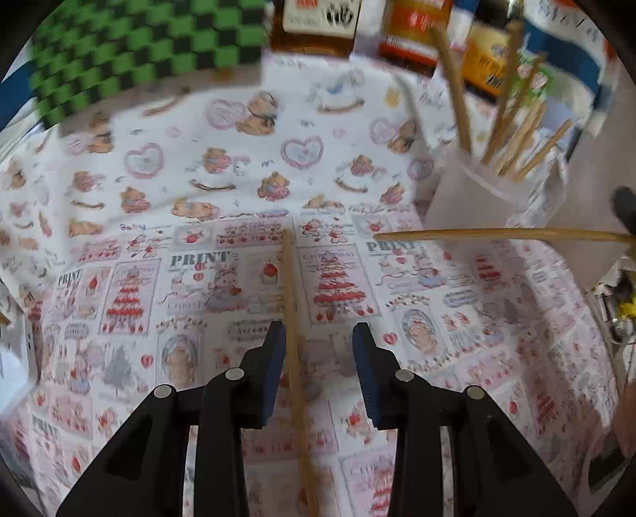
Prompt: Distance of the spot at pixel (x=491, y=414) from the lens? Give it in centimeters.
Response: 5.0 centimeters

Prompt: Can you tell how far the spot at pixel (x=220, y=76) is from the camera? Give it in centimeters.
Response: 11.6 centimeters

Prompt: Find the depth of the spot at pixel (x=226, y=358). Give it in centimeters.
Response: 14.2 centimeters

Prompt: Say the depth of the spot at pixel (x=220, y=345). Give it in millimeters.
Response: 147 millimeters

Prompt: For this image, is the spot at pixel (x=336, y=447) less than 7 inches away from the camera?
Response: yes

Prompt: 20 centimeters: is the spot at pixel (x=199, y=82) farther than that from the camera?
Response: no

